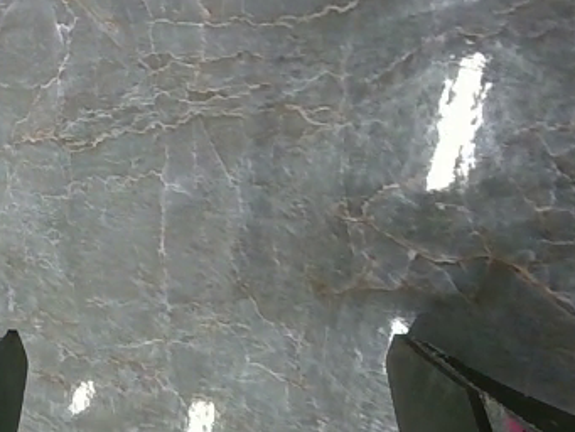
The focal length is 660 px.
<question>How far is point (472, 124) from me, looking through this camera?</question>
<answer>13.7 cm</answer>
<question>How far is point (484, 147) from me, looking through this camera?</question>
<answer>13.7 cm</answer>
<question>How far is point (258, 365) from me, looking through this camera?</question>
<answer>18.0 cm</answer>
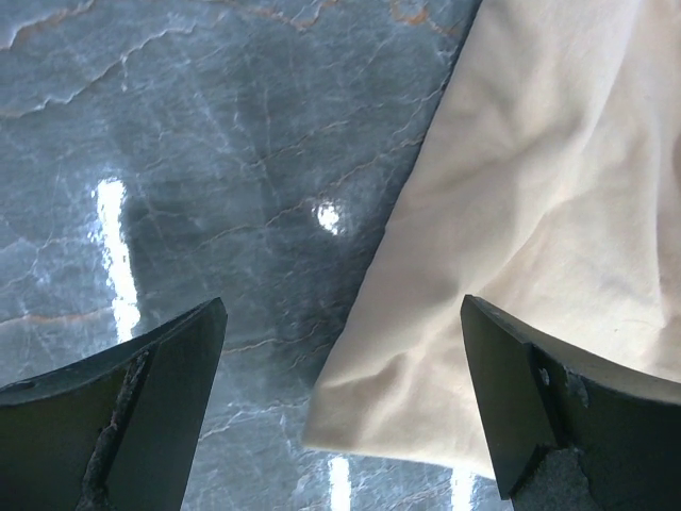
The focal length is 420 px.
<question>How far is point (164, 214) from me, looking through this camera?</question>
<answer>16.0 cm</answer>
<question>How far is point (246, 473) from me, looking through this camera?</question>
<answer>19.0 cm</answer>
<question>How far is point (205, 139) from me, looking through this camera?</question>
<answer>16.0 cm</answer>
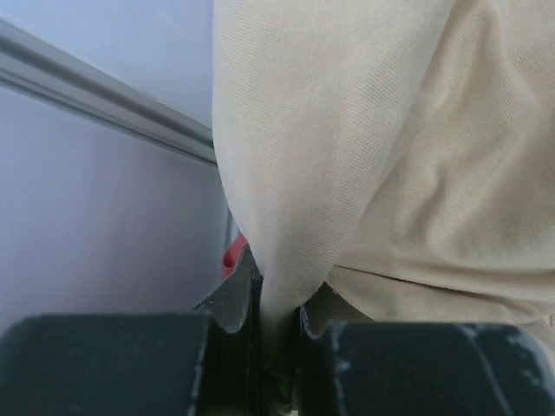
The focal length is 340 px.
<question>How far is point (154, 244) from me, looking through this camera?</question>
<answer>33.1 cm</answer>
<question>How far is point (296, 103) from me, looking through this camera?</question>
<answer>9.0 cm</answer>
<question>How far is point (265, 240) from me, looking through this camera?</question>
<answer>9.4 cm</answer>
